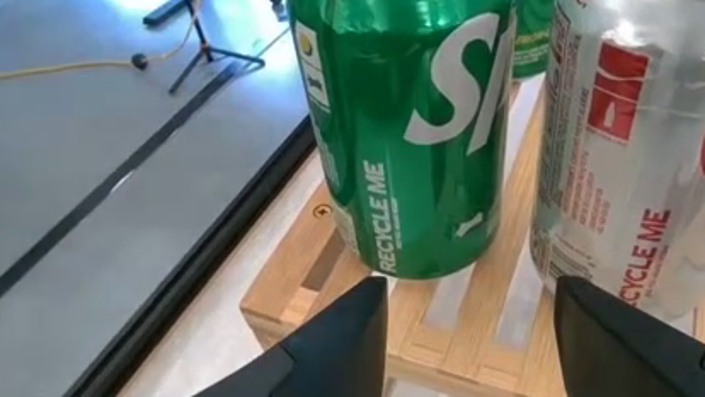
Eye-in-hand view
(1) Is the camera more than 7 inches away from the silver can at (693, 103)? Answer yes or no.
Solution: No
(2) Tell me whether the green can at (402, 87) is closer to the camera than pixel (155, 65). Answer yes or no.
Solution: Yes
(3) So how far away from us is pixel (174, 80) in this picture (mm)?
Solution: 2411 millimeters
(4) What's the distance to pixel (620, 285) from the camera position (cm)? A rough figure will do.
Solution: 16 centimeters
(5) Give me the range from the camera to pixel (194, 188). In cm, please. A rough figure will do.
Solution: 188 centimeters
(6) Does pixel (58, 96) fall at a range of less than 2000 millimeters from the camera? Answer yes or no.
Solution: No
